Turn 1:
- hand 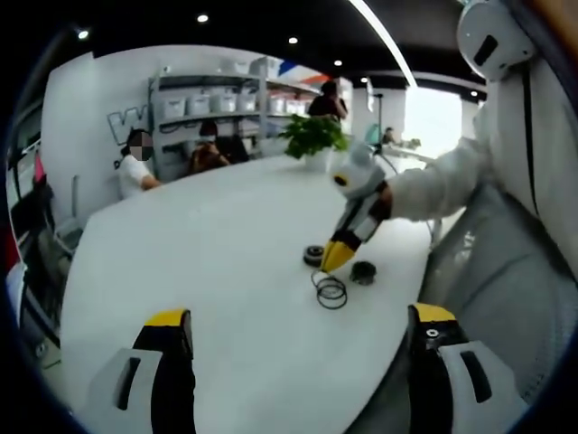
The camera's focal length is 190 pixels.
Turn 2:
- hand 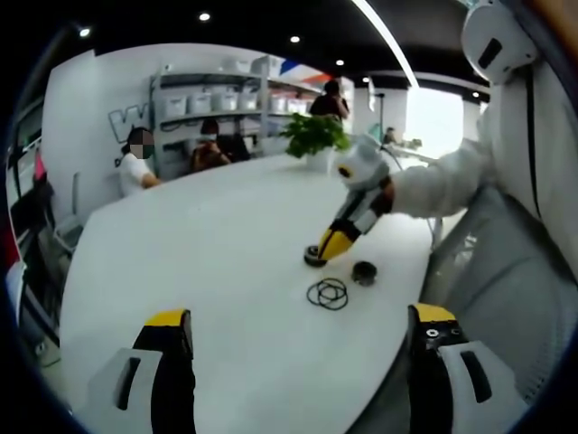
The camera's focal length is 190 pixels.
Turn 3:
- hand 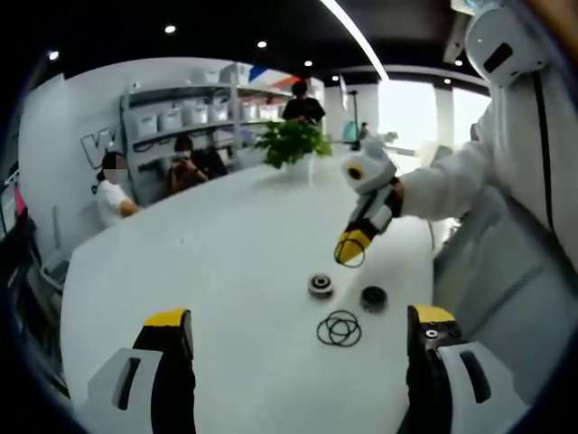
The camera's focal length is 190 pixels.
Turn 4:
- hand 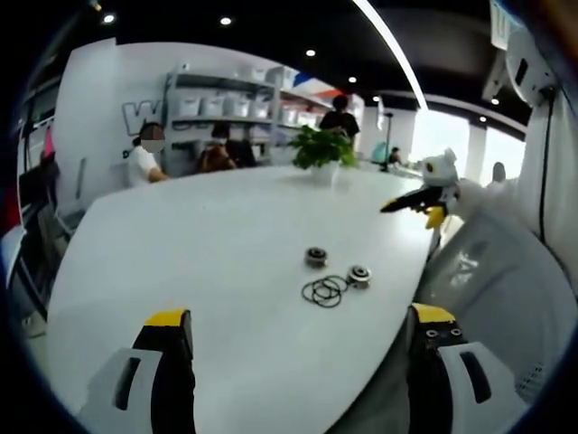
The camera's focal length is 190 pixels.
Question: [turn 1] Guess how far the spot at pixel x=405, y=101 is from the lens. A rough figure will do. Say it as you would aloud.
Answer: Three hundred sixty-eight centimetres

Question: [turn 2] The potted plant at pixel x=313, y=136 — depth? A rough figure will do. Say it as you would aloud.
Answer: Eighty-three centimetres

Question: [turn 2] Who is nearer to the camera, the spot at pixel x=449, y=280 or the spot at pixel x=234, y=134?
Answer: The spot at pixel x=449, y=280

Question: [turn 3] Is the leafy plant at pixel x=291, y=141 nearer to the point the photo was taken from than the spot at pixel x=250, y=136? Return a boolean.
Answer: True

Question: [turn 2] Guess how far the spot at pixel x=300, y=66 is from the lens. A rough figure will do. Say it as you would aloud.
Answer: Two hundred ninety-three centimetres

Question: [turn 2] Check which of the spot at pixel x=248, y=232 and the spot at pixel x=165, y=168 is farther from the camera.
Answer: The spot at pixel x=165, y=168

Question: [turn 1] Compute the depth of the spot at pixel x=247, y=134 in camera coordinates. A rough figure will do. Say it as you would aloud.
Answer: Two hundred seventy-three centimetres

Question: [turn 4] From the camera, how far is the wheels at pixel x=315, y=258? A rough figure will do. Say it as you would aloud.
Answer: Thirty-three centimetres

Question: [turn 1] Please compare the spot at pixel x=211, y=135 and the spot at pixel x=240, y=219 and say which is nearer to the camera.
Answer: The spot at pixel x=240, y=219

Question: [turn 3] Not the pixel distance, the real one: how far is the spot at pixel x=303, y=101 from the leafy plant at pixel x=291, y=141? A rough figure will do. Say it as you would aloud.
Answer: One hundred seventy-one centimetres

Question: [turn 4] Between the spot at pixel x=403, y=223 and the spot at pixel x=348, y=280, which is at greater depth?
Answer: The spot at pixel x=403, y=223

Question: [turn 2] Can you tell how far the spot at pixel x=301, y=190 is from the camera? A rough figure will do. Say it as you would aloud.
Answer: Sixty-eight centimetres

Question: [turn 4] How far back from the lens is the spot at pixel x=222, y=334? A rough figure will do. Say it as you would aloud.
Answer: Nineteen centimetres

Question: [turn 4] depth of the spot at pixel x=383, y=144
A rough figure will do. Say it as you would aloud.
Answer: One hundred ninety-one centimetres

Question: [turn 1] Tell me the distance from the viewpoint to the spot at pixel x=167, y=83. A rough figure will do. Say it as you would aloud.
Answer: One hundred forty-one centimetres

